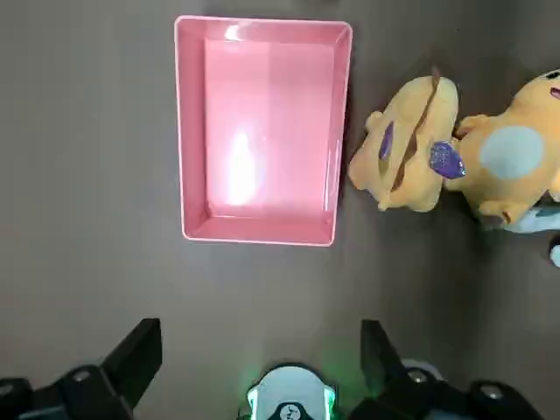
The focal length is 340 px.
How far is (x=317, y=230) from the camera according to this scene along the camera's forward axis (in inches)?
23.36

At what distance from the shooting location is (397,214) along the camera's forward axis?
0.621 metres

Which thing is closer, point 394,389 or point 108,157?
point 394,389

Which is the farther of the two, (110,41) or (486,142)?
(110,41)

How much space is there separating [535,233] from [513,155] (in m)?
0.232

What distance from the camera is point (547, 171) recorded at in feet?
1.558

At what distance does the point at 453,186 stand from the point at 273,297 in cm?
38.4

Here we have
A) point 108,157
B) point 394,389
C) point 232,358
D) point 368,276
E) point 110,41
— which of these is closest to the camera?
point 394,389

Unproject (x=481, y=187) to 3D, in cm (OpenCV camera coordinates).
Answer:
(30.5, -4.1, 51.4)

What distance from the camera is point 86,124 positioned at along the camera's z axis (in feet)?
1.936

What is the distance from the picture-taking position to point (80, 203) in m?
0.629

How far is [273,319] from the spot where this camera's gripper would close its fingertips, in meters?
0.556

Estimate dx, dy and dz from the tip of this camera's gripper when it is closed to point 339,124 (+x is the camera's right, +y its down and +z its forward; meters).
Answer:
(0.094, -0.183, 0.342)

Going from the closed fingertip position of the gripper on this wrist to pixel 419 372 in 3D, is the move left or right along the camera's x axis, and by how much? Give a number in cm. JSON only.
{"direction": "right", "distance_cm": 4.7}

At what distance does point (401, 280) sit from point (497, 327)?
23.0 cm

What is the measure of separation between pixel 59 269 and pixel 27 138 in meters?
0.253

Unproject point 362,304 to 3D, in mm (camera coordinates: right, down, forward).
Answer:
(161, 177, 673)

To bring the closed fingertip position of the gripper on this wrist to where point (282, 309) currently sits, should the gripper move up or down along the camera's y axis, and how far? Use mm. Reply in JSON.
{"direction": "down", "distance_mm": 139}

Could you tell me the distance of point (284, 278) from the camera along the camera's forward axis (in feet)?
2.171

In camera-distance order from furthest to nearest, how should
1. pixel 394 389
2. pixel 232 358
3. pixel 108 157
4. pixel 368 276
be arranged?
pixel 232 358, pixel 368 276, pixel 108 157, pixel 394 389

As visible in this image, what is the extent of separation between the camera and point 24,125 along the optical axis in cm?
59.3

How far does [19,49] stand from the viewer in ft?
1.835

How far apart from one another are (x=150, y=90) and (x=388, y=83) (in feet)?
1.312

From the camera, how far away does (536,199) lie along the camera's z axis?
0.497 metres

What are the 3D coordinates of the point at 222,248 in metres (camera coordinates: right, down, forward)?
(-0.112, 0.065, 0.648)

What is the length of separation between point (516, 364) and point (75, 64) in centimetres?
101.9

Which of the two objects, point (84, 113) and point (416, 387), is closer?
point (416, 387)
